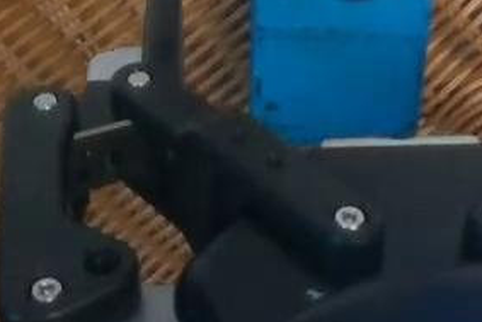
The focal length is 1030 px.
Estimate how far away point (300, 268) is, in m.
0.14
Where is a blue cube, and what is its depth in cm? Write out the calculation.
Position in the image: (341, 7)
Opposite edges: (253, 40), (426, 43)
Apparent span = sqrt((426 - 253)^2 + (43 - 40)^2) = 173 px
Real span ≈ 4.8 cm
Depth = focal length * real span / apparent span = 1030 * 4.8 / 173 = 28.6 cm
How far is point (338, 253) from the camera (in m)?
0.13
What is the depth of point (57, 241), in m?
0.15
